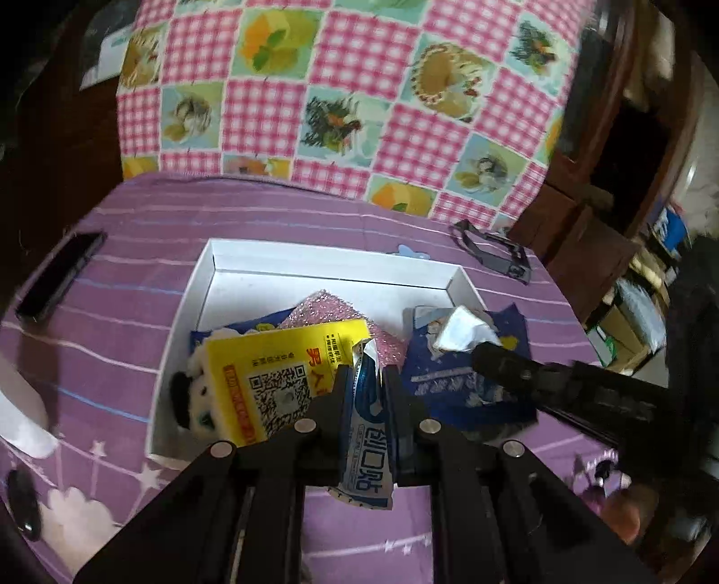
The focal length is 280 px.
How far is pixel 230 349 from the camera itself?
110 millimetres

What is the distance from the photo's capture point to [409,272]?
0.953ft

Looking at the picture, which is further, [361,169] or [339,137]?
[361,169]

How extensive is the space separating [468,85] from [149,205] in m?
0.500

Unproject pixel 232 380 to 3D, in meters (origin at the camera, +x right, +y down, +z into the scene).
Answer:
(-0.058, 0.034, 0.106)

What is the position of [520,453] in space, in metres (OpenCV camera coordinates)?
(0.043, 0.043, 0.060)

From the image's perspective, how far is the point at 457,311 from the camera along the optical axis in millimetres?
194

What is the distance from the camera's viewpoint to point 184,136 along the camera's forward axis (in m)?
0.313

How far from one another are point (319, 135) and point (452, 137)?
200mm

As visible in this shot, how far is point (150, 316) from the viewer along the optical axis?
7.57 inches

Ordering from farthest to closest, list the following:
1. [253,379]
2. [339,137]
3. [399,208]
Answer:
[399,208]
[339,137]
[253,379]

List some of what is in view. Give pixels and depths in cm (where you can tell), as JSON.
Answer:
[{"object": "little plush toy", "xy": [192, 405], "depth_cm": 12.6}, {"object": "dark blue pouch", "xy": [462, 387], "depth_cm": 16.0}, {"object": "blue-and-white sachet", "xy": [366, 453]}, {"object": "purple cloth", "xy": [135, 251], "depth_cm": 23.7}, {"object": "yellow pack", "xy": [274, 381], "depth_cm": 11.9}, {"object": "phone", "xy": [59, 279]}]

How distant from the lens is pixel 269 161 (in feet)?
1.226

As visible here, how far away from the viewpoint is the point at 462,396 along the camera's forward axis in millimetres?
156

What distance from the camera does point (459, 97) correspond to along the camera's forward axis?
0.298 m

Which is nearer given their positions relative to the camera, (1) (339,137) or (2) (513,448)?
(2) (513,448)

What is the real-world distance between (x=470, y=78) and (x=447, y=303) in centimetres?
32.1

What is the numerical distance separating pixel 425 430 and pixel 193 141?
19.11 inches
